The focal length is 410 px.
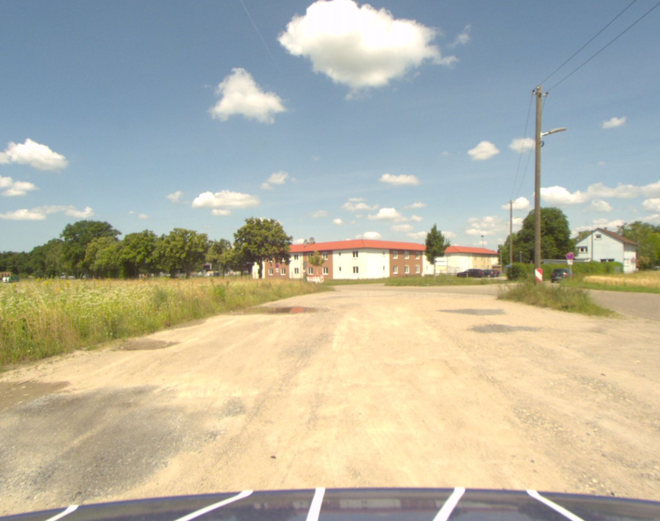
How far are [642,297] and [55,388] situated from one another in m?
20.0

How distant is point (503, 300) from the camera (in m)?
17.4

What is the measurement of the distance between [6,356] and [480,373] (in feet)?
26.5

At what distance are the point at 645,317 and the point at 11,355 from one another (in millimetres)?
15098

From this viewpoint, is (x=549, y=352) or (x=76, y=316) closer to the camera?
(x=549, y=352)

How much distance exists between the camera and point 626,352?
7.59m

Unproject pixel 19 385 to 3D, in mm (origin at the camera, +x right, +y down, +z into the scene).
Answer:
(-4839, 1936, 6190)

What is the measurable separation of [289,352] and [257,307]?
1144 cm

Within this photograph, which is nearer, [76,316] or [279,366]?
[279,366]

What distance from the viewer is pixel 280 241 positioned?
5886 centimetres

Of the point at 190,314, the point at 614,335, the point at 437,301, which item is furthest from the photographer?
the point at 437,301

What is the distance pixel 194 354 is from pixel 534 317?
32.5 feet

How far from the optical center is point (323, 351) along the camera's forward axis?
829 cm

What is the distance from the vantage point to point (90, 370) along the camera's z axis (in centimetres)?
712

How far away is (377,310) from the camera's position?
16601 mm

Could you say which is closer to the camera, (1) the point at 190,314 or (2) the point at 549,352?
(2) the point at 549,352

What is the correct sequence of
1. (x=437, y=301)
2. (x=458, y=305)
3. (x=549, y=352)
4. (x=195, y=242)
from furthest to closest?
1. (x=195, y=242)
2. (x=437, y=301)
3. (x=458, y=305)
4. (x=549, y=352)

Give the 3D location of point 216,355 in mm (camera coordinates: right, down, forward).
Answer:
(-2333, 1945, 8246)

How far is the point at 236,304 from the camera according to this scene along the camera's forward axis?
709 inches

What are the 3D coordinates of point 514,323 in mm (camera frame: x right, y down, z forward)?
(5103, 1745, 11501)

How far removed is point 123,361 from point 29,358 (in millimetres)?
1705

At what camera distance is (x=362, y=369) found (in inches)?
268

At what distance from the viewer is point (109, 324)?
1030 cm
